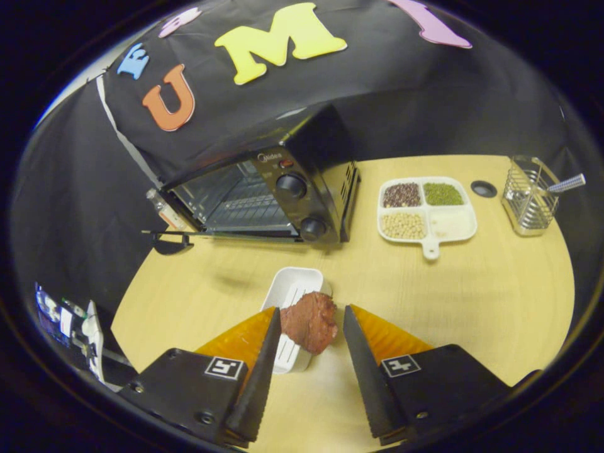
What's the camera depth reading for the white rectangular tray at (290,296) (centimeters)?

27.0 cm

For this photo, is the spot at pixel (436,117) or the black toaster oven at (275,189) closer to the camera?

The black toaster oven at (275,189)

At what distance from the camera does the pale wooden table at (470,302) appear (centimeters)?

16.7 cm

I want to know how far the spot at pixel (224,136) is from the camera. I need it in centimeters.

61.4 cm

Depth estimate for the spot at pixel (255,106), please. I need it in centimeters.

50.7 cm

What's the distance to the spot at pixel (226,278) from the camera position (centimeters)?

36.4 cm

